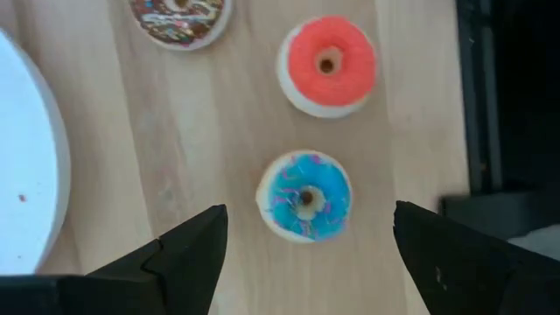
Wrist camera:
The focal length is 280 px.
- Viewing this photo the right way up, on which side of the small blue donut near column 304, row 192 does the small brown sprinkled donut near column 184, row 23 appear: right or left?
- Left
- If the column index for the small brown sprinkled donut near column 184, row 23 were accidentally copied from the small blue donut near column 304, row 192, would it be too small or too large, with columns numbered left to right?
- Too large
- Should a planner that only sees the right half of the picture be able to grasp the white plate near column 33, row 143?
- No
